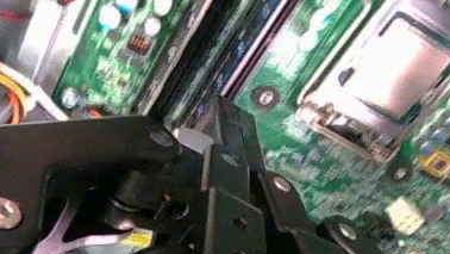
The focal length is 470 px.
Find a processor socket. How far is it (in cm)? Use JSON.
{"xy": [374, 93], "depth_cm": 19.5}
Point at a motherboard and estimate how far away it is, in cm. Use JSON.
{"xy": [408, 97], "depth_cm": 19.5}
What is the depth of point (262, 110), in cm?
20.8
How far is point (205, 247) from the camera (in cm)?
8.5
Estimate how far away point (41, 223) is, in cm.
7.8
